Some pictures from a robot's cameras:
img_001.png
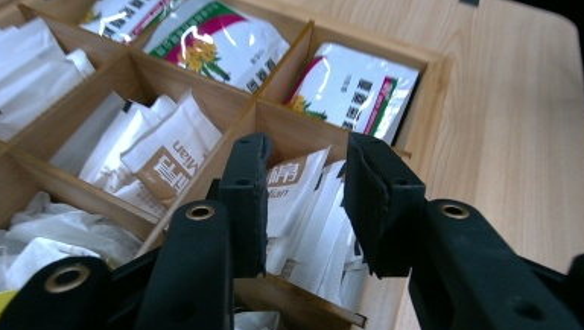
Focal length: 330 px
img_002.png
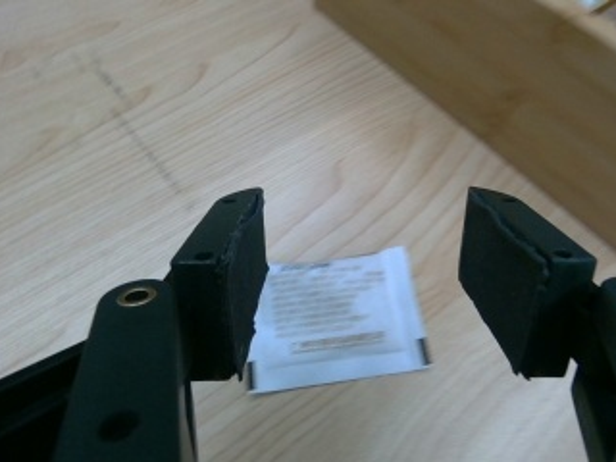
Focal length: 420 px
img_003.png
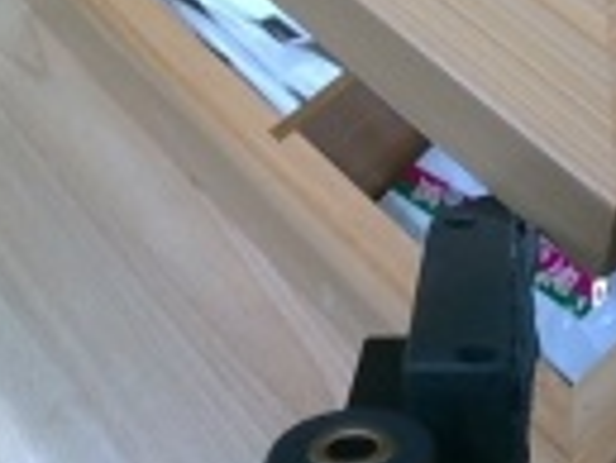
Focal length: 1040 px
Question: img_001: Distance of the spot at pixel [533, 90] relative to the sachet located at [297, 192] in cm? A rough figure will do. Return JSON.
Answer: {"estimate_cm": 27}

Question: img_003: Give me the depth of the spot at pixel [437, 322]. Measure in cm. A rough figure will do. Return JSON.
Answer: {"estimate_cm": 8}

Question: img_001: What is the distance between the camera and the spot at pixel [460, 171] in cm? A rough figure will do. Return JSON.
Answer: {"estimate_cm": 23}

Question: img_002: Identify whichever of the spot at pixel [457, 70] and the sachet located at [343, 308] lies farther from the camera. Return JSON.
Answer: {"estimate": "spot at pixel [457, 70]"}

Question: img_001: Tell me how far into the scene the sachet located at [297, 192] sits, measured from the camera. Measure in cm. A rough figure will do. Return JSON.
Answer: {"estimate_cm": 14}

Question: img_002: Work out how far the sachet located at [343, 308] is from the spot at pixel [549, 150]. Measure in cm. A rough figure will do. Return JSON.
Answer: {"estimate_cm": 12}

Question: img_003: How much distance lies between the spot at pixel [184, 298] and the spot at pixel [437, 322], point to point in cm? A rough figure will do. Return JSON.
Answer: {"estimate_cm": 19}

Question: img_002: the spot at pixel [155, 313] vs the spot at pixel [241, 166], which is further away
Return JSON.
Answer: {"estimate": "spot at pixel [241, 166]"}

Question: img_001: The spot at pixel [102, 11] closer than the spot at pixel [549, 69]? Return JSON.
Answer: {"estimate": true}

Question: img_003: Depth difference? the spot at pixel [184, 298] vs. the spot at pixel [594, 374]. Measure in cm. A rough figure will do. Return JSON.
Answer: {"estimate_cm": 11}

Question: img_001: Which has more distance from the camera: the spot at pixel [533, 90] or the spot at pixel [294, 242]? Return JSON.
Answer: {"estimate": "spot at pixel [533, 90]"}

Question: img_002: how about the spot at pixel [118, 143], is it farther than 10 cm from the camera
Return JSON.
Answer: {"estimate": true}

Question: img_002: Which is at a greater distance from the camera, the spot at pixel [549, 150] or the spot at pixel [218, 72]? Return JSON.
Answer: {"estimate": "spot at pixel [218, 72]"}

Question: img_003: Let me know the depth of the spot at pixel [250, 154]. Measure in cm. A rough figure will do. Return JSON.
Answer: {"estimate_cm": 18}

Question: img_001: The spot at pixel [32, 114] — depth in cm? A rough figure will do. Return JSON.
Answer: {"estimate_cm": 14}

